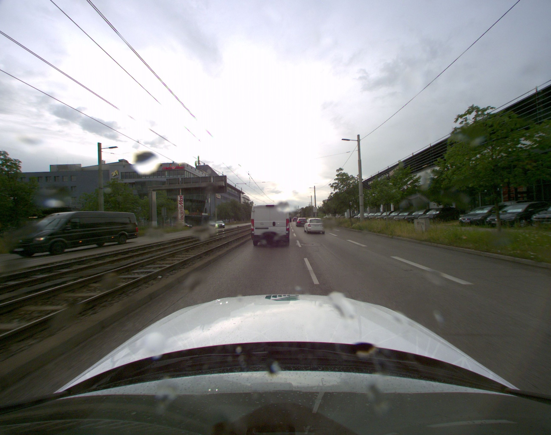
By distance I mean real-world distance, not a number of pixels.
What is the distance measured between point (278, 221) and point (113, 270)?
21.1 feet

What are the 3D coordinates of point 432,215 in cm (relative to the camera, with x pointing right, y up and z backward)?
(1565, 13, -2111)

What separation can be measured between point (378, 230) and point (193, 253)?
1414 centimetres

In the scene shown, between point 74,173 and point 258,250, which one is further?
point 74,173

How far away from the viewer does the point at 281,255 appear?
8.48 meters

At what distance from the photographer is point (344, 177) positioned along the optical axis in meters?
29.0

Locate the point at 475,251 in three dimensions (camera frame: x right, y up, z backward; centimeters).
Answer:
(760, -136, -799)

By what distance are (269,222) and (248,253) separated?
75.1 inches

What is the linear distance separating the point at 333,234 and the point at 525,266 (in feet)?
41.0

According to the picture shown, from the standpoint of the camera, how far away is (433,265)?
637cm

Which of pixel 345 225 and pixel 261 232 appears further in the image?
pixel 345 225

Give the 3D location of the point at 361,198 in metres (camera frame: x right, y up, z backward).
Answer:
(9.96, 2.13, -24.93)

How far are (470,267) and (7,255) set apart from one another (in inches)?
990

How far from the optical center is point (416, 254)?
8.10 m

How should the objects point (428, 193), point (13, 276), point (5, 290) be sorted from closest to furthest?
point (5, 290) → point (13, 276) → point (428, 193)

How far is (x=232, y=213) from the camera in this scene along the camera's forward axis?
75766 millimetres

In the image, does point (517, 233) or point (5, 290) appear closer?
point (5, 290)

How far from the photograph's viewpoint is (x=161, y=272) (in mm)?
5760

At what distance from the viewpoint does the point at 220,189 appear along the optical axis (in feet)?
107

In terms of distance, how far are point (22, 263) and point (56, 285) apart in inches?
292

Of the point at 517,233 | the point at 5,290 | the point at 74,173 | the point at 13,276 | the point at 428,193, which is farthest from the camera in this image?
the point at 74,173

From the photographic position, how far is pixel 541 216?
11.5 metres

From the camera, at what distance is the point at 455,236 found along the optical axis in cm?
967
